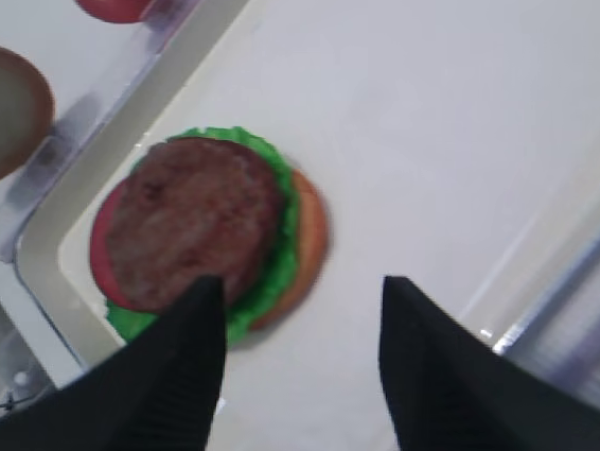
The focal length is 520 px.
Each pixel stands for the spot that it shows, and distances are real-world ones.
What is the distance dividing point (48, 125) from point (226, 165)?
0.567 feet

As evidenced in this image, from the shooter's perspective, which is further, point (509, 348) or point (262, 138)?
point (262, 138)

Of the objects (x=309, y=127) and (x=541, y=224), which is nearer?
(x=541, y=224)

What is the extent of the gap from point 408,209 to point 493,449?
0.652ft

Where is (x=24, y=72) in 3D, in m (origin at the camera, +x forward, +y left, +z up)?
(0.317, 0.169, 0.094)

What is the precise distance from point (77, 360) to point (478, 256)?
211 mm

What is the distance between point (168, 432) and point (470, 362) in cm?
4.7

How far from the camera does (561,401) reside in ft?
0.231

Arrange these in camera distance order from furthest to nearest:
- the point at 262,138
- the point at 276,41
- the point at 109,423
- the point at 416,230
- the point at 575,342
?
1. the point at 276,41
2. the point at 262,138
3. the point at 416,230
4. the point at 575,342
5. the point at 109,423

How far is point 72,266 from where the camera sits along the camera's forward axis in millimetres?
328

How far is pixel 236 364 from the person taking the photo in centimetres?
26.9

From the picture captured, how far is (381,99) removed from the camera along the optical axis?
269 millimetres

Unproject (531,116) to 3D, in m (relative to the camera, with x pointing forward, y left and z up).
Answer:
(0.239, -0.107, 0.051)

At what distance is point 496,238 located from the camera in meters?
0.235

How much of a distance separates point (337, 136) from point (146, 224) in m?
0.108

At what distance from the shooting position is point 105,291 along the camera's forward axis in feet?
0.889

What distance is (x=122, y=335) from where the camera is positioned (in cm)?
27.1

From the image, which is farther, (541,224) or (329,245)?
(329,245)

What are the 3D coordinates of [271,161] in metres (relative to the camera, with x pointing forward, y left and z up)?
(0.262, 0.014, 0.032)

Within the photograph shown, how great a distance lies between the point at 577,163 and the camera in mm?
228

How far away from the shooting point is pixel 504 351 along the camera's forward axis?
0.734 ft

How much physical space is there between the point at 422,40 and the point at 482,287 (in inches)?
5.09

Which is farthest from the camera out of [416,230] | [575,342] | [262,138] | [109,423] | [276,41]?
[276,41]
